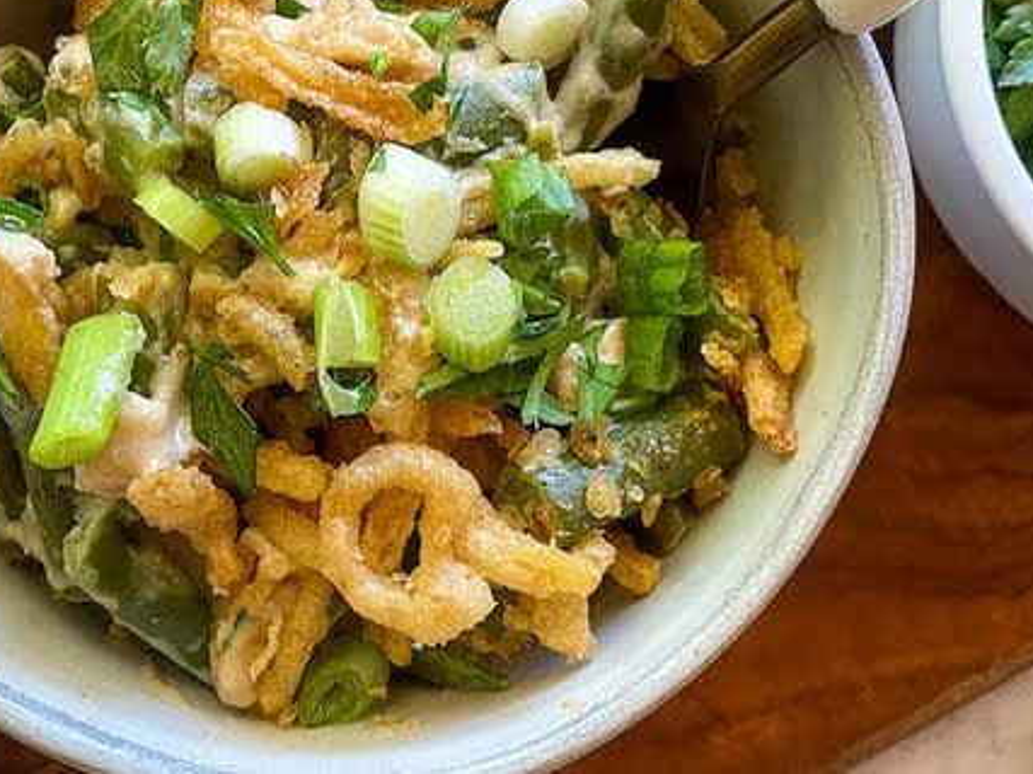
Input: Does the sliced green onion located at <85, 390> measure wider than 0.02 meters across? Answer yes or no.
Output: no
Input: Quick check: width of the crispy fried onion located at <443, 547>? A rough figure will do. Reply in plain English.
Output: The crispy fried onion located at <443, 547> has a width of 0.02 meters.
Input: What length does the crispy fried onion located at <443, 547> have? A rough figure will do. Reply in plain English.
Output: The true length of the crispy fried onion located at <443, 547>, not its pixel size, is 0.03 meters.
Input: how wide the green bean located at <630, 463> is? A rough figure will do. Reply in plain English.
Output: The real-world width of the green bean located at <630, 463> is close to 0.01 meters.
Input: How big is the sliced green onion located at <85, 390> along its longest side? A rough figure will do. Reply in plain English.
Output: Physically, the sliced green onion located at <85, 390> is about 0.02 meters in length.
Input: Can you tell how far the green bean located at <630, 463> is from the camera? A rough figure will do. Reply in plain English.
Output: Relative to the camera, the green bean located at <630, 463> sits at a depth of 0.38 meters.
